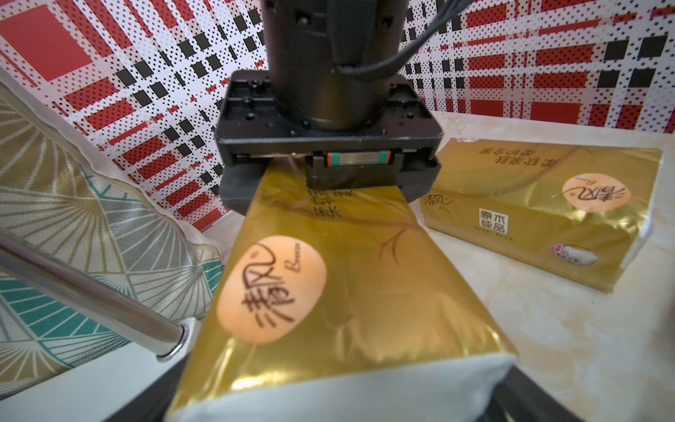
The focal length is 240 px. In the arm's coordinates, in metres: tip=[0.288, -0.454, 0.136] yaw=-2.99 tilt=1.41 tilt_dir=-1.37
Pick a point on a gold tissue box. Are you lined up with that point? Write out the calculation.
Gold tissue box: at (552, 204)
Going straight down, the gripper lands at: (341, 342)
Error right in the picture ≈ 0.144 m
Error up in the picture ≈ 0.092 m
Picture right, in the arm's axes = (cos(yaw), sin(yaw)) = (cos(-2.99), sin(-2.99)) = (-0.989, -0.151)
Picture up, in the arm's axes = (-sin(yaw), cos(yaw)) = (0.151, -0.989)
Move = error right × picture right + error up × picture up = 0.144 × (-0.989, -0.151) + 0.092 × (0.151, -0.989) = (-0.129, -0.113) m
Target = tip + move = (0.288, -0.454) + (-0.129, -0.113) = (0.159, -0.567) m
Distance to move = √((-0.129)² + (-0.113)²) = 0.171 m
Lined up (within 0.02 m)? 0.171 ≥ 0.02, so no
